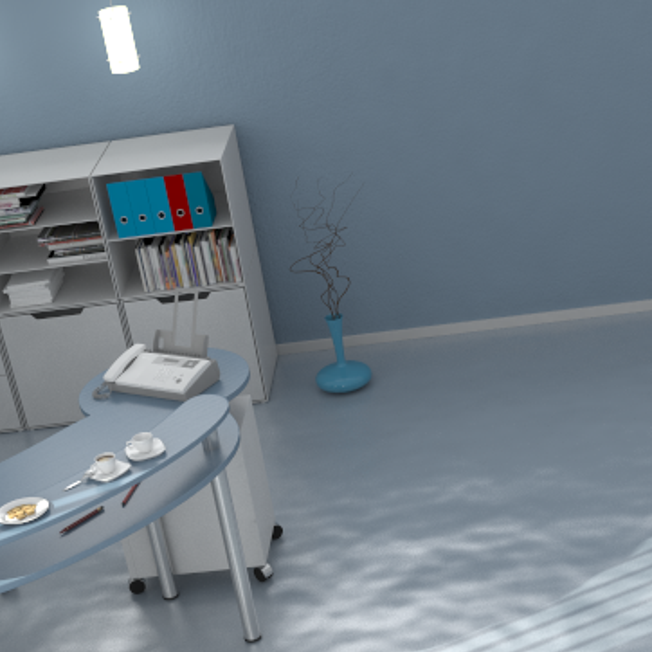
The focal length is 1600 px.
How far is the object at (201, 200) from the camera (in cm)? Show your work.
Edge pixels: (194, 171), (206, 227)
Actual span ≈ 24.7 cm
Span in pixels = √((206 − 194)² + (227 − 171)²) = 57 px
Depth = focal length × actual span / span in pixels = 1600 × 24.7 / 57 = 693.3 cm
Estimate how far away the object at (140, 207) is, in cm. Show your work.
Edge pixels: (139, 179), (145, 235)
Actual span ≈ 24.7 cm
Span in pixels = √((145 − 139)² + (235 − 179)²) = 56 px
Depth = focal length × actual span / span in pixels = 1600 × 24.7 / 56 = 705.7 cm
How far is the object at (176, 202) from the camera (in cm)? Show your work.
Edge pixels: (172, 174), (183, 230)
Actual span ≈ 24.6 cm
Span in pixels = √((183 − 172)² + (230 − 174)²) = 57 px
Depth = focal length × actual span / span in pixels = 1600 × 24.6 / 57 = 690.5 cm
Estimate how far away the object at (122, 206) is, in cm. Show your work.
Edge pixels: (116, 182), (126, 237)
Actual span ≈ 24.5 cm
Span in pixels = √((126 − 116)² + (237 − 182)²) = 56 px
Depth = focal length × actual span / span in pixels = 1600 × 24.5 / 56 = 700.0 cm
